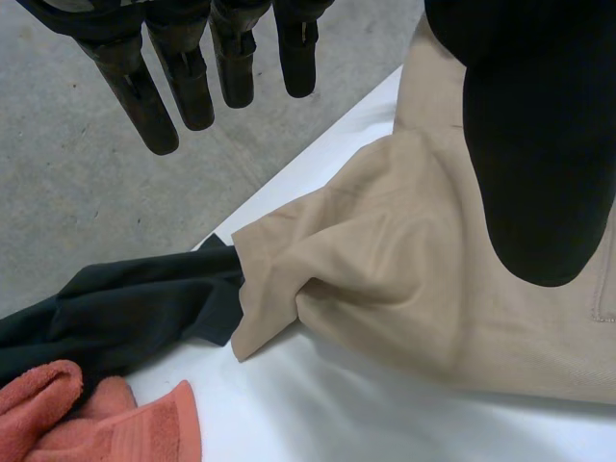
* **the spot at (208, 283) observed depth:** 36.9 centimeters
* **estimated depth of the spot at (192, 438):** 27.9 centimeters
* **the spot at (341, 122) observed depth:** 77.0 centimeters
* **the spot at (54, 94) depth (from camera):** 56.8 centimeters
* **camera-to-spot at (56, 150) distance:** 58.0 centimeters
* **more distant: the spot at (188, 260) or the spot at (85, 243):** The spot at (85, 243)
* **distance from the spot at (208, 283) to the spot at (56, 150):** 40.2 centimeters
